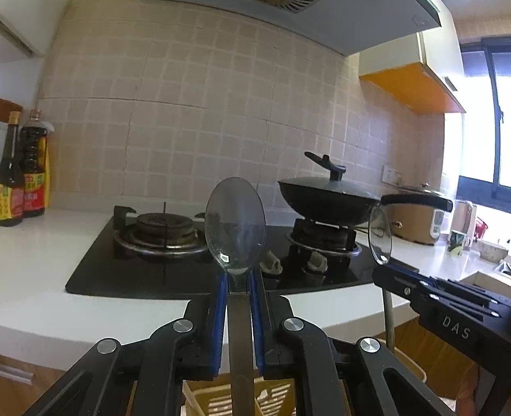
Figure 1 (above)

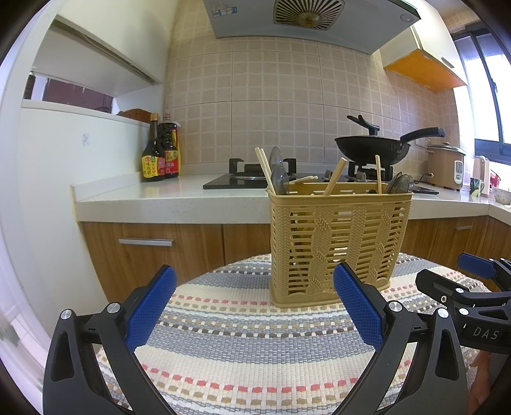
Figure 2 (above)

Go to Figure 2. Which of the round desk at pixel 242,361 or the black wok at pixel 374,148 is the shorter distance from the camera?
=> The round desk
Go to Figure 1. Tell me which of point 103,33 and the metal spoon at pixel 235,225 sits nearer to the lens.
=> The metal spoon at pixel 235,225
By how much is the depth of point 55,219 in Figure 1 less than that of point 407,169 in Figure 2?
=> 42.2 cm
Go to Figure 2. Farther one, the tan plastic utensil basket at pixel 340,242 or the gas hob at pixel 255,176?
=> The gas hob
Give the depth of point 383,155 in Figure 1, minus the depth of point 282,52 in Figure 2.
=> 33.2 cm
